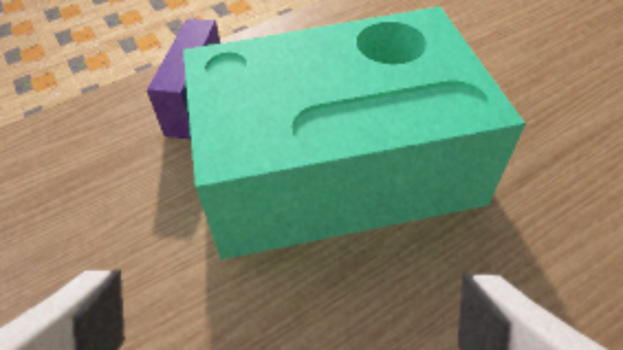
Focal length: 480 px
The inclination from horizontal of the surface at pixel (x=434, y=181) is 90 degrees.
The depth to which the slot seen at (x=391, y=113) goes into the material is 0.4 centimeters.
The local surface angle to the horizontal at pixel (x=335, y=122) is 0 degrees.
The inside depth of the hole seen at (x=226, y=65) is 0.3 centimeters.
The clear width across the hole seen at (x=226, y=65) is 2.7 centimeters.
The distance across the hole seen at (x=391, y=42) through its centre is 4.6 centimeters.
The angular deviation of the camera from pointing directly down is 38 degrees.
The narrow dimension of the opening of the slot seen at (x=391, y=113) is 3.7 centimeters.
